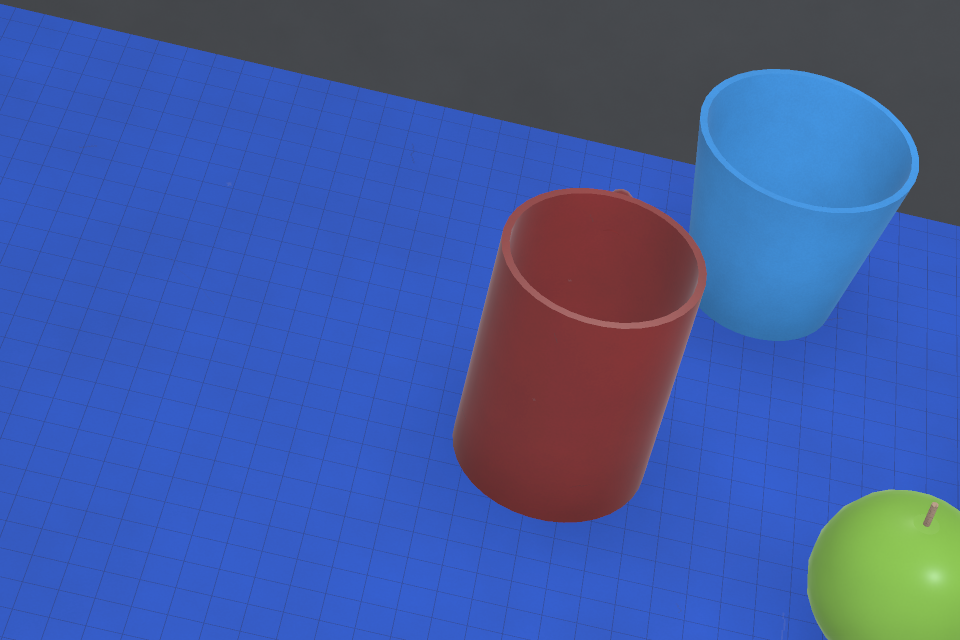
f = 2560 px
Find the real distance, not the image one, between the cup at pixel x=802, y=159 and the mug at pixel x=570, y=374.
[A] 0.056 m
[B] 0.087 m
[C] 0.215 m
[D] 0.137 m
[C]
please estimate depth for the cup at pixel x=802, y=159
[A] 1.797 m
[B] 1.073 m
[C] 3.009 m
[B]
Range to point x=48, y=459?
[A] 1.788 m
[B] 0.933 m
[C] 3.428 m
[B]
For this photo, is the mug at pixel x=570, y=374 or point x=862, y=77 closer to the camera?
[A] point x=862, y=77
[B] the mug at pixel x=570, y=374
[B]
